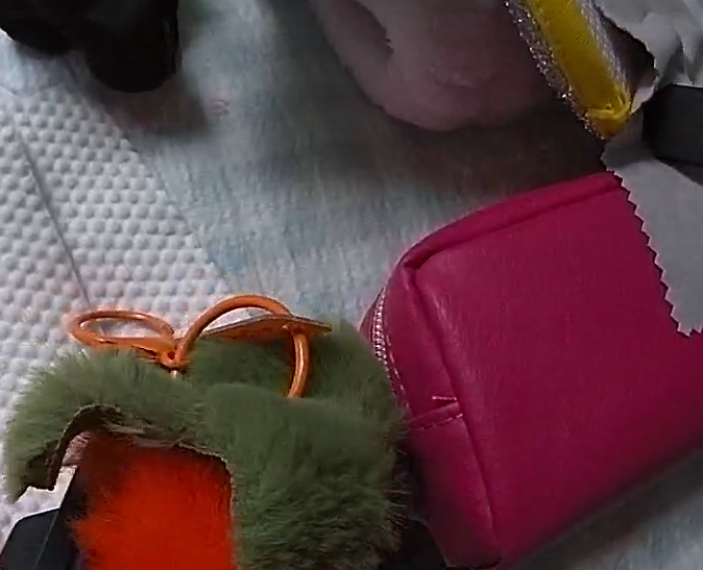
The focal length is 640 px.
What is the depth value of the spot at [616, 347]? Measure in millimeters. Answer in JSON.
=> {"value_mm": 121}
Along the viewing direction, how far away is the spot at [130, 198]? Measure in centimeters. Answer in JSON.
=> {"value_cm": 14.6}
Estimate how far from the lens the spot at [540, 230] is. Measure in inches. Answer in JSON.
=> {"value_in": 5.0}
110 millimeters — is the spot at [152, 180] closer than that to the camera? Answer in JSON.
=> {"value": false}
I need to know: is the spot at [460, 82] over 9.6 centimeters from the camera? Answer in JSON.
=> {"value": true}
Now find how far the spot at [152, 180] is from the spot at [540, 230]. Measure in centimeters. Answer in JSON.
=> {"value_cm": 9.1}
